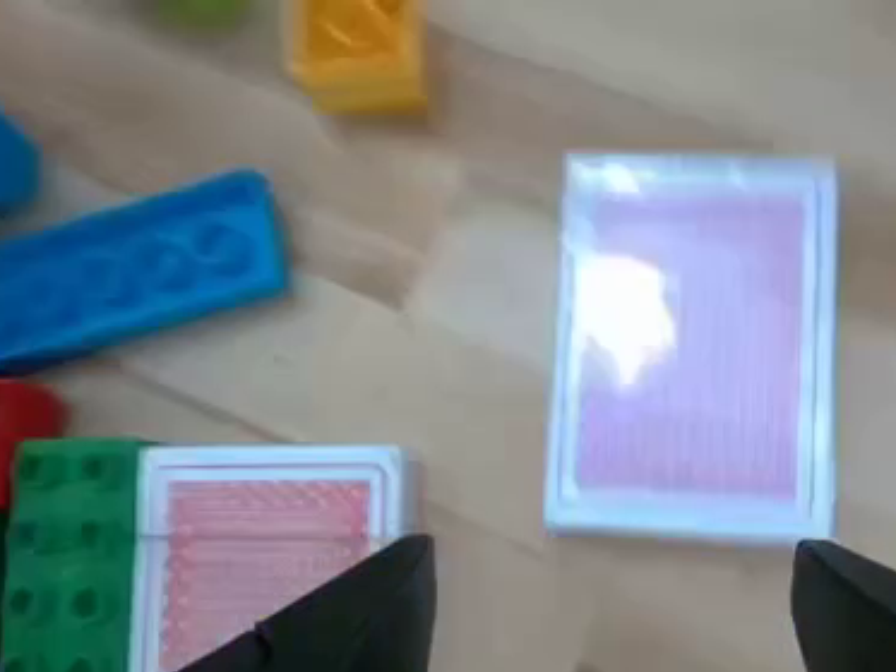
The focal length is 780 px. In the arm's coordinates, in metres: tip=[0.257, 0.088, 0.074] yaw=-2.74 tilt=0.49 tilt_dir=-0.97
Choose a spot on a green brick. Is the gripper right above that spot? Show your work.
Green brick: at (20, 572)
Going straight down, the gripper lands at: (622, 551)
Gap right in the picture: about -0.144 m
Gap up in the picture: about -0.006 m
Picture right, in the arm's axes = (cos(yaw), sin(yaw)) = (cos(-2.74), sin(-2.74)) = (-0.920, -0.391)
Picture up, in the arm's axes = (-sin(yaw), cos(yaw)) = (0.391, -0.920)
Move = gap right * picture right + gap up * picture up = -0.144 * (-0.920, -0.391) + (-0.006) * (0.391, -0.920) = (0.130, 0.062) m
Goal = tip + move = (0.257, 0.088) + (0.130, 0.062) = (0.387, 0.150) m
Distance to move = sqrt(0.130^2 + 0.062^2) = 0.144 m
Lined up (within 0.02 m)? 0.144 >= 0.02, so no
